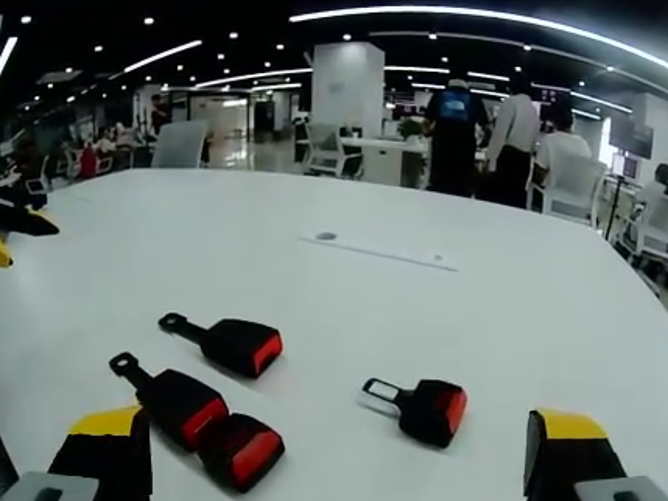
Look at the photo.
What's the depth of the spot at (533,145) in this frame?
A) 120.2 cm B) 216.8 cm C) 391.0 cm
B) 216.8 cm
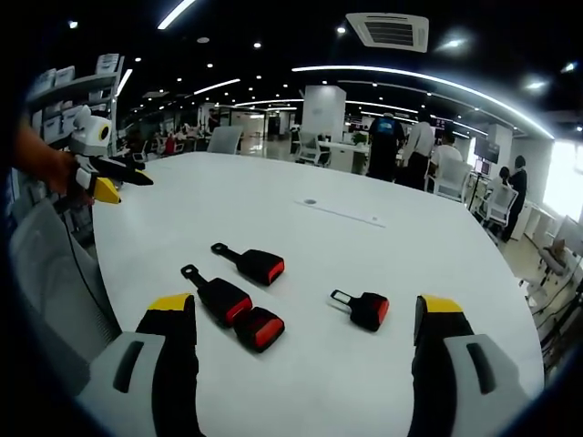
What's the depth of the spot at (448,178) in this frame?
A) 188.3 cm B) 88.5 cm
A) 188.3 cm
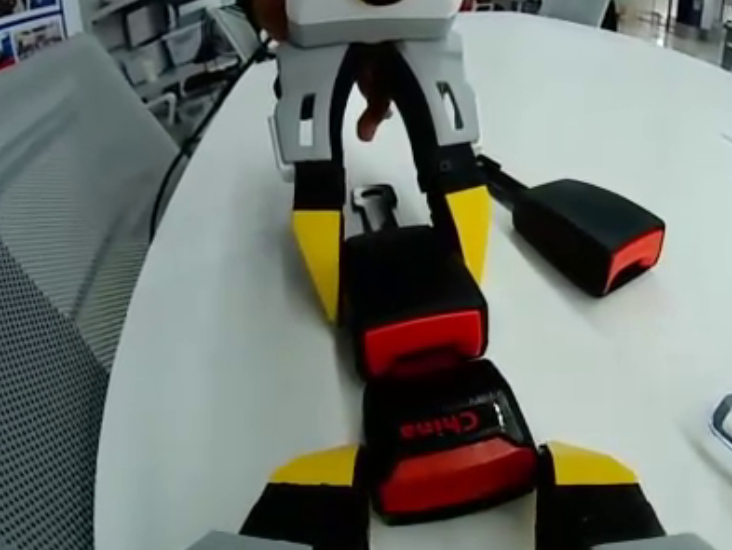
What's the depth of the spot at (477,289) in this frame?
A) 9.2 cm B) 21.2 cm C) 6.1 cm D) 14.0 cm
D) 14.0 cm
